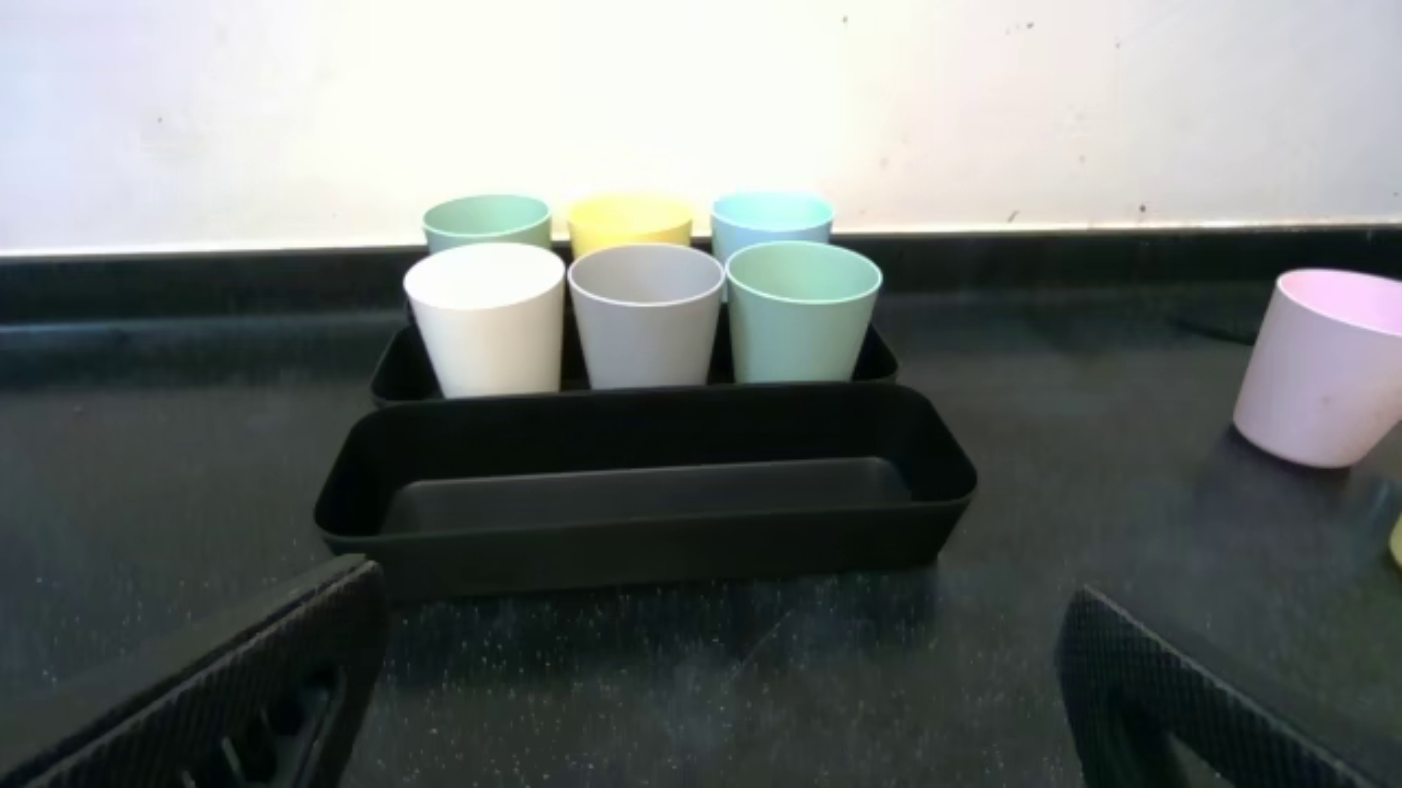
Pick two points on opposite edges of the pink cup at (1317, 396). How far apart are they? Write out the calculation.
Real span ~ 10.2 cm
Edge pixels: (1317, 270), (1317, 467)
Apparent span = 467 - 270 = 197 px
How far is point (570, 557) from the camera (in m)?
0.269
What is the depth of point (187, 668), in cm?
6.9
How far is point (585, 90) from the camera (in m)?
0.436
